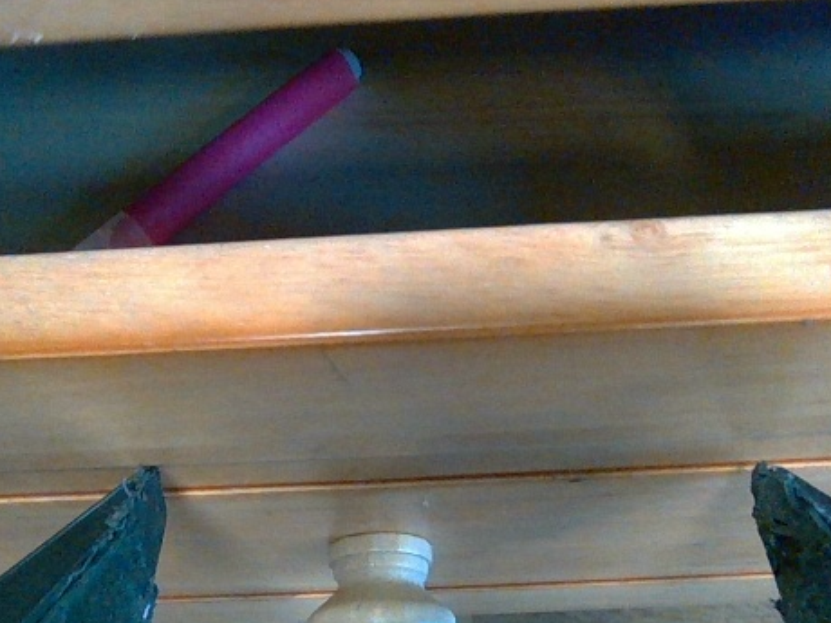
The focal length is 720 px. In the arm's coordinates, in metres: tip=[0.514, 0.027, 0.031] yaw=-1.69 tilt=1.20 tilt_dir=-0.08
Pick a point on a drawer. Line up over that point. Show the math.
Drawer: at (391, 288)
Spot straight below the gripper: (447, 484)
Offset right in the picture ≈ -0.004 m
Offset up in the picture ≈ 0.002 m
Picture right, in the arm's axes = (cos(yaw), sin(yaw)) = (cos(-1.69), sin(-1.69)) = (-0.119, -0.993)
Picture up, in the arm's axes = (-sin(yaw), cos(yaw)) = (0.993, -0.119)
Move = offset right * picture right + offset up * picture up = -0.004 * (-0.119, -0.993) + 0.002 * (0.993, -0.119) = (0.002, 0.004) m
Goal = tip + move = (0.514, 0.027) + (0.002, 0.004) = (0.516, 0.031) m
Distance to move = sqrt(0.002^2 + 0.004^2) = 0.004 m
Lined up before moving (within 0.02 m)? 0.004 < 0.02, so yes
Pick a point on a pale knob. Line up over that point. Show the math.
Pale knob: at (382, 598)
Spot straight below the gripper: (447, 484)
Offset right in the picture ≈ -0.011 m
Offset up in the picture ≈ -0.012 m
Picture right, in the arm's axes = (cos(yaw), sin(yaw)) = (cos(-1.69), sin(-1.69)) = (-0.119, -0.993)
Picture up, in the arm's axes = (-sin(yaw), cos(yaw)) = (0.993, -0.119)
Move = offset right * picture right + offset up * picture up = -0.011 * (-0.119, -0.993) + (-0.012) * (0.993, -0.119) = (-0.011, 0.012) m
Goal = tip + move = (0.514, 0.027) + (-0.011, 0.012) = (0.503, 0.039) m
Distance to move = sqrt((-0.011)^2 + 0.012^2) = 0.016 m
Lined up before moving (within 0.02 m)? 0.016 < 0.02, so yes
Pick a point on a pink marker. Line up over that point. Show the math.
Pink marker: at (237, 148)
Spot straight below the gripper: (447, 484)
Offset right in the picture ≈ -0.060 m
Offset up in the picture ≈ 0.131 m
Picture right, in the arm's axes = (cos(yaw), sin(yaw)) = (cos(-1.69), sin(-1.69)) = (-0.119, -0.993)
Picture up, in the arm's axes = (-sin(yaw), cos(yaw)) = (0.993, -0.119)
Move = offset right * picture right + offset up * picture up = -0.060 * (-0.119, -0.993) + 0.131 * (0.993, -0.119) = (0.137, 0.044) m
Goal = tip + move = (0.514, 0.027) + (0.137, 0.044) = (0.651, 0.071) m
Distance to move = sqrt(0.137^2 + 0.044^2) = 0.144 m
Lined up before moving (within 0.02 m)? 0.144 >= 0.02, so no
